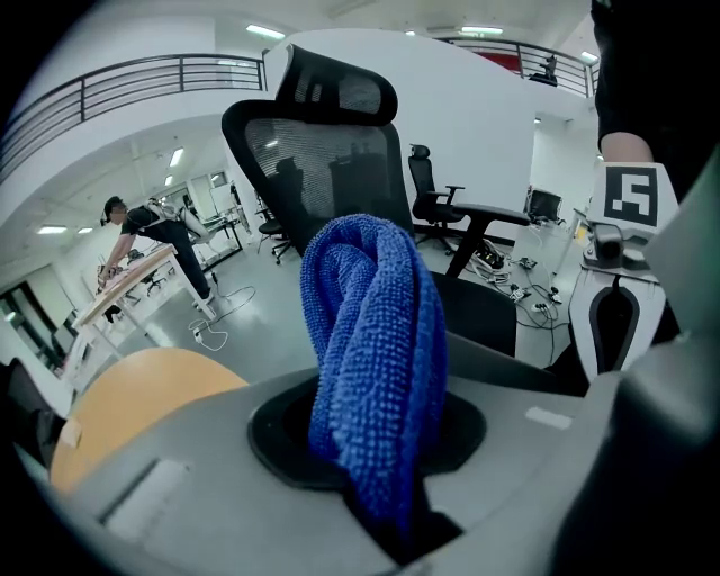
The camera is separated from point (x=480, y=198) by 1.70 m.
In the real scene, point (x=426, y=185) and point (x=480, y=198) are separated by 0.73 m, point to point.
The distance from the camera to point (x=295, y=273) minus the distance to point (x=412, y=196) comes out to -0.29 m.
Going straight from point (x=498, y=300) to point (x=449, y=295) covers 0.18 m.
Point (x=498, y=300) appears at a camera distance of 0.48 m.
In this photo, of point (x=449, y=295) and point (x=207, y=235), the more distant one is point (x=207, y=235).
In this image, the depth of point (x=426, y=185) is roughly 1.71 m.
